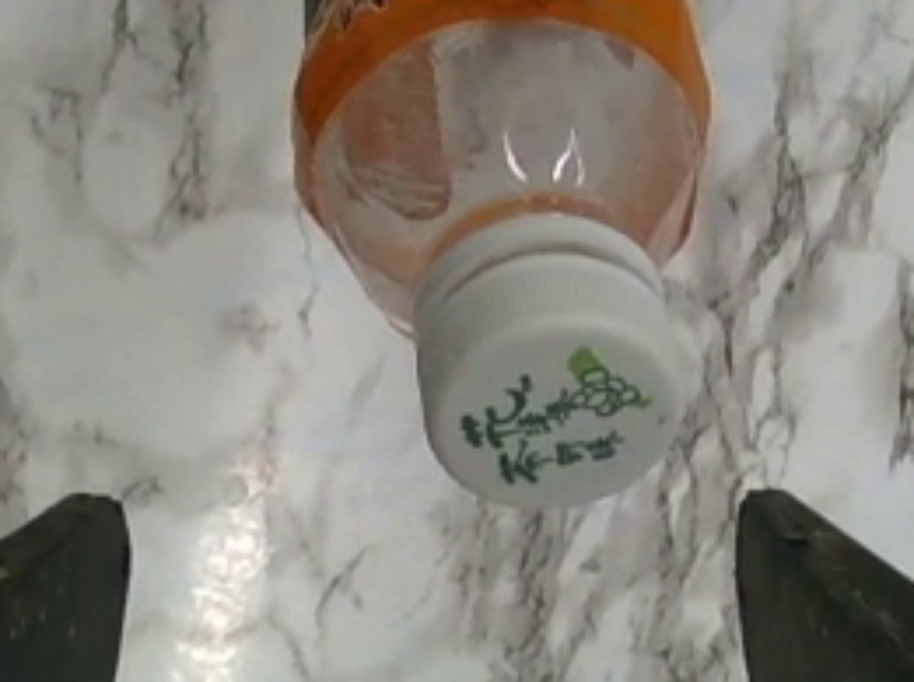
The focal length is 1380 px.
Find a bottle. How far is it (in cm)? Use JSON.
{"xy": [499, 96], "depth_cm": 16.9}
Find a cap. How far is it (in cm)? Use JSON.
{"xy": [555, 372], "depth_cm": 14.9}
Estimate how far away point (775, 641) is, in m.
0.129
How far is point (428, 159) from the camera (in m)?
0.170
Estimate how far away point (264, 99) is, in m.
0.428
